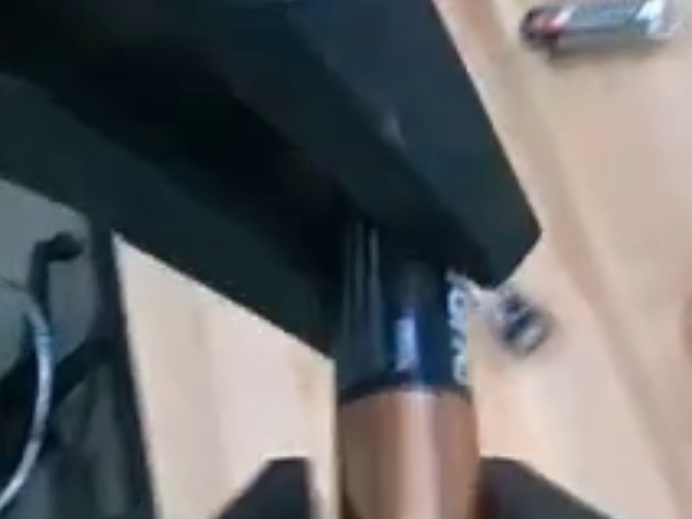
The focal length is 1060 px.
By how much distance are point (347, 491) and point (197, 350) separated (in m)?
0.36

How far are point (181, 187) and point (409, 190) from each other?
0.03 meters

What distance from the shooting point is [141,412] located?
46.9cm

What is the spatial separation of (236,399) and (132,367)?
7.9 centimetres

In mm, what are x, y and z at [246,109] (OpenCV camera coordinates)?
(-12, -18, 130)

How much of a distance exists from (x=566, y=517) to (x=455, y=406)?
0.02m

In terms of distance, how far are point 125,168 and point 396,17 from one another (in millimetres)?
34

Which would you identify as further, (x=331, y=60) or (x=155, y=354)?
(x=155, y=354)

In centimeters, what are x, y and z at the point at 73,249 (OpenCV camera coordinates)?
(-54.7, -1.8, 210.6)

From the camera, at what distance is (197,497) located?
43.0cm

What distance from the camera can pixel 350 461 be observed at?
0.10m

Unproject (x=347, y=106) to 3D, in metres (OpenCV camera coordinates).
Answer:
(0.000, -0.015, 0.103)

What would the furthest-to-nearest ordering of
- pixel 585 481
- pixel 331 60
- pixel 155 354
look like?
pixel 155 354 → pixel 585 481 → pixel 331 60

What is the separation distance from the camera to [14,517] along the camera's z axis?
2.05 metres

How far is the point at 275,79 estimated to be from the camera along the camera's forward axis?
104 millimetres

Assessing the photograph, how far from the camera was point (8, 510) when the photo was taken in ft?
6.69

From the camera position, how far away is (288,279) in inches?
4.66

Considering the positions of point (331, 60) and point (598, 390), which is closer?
point (331, 60)

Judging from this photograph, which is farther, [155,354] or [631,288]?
[155,354]

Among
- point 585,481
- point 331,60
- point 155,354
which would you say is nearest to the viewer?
point 331,60

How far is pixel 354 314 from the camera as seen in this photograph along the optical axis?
0.11 m

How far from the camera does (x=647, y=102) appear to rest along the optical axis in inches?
12.99

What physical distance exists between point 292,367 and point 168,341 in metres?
0.08
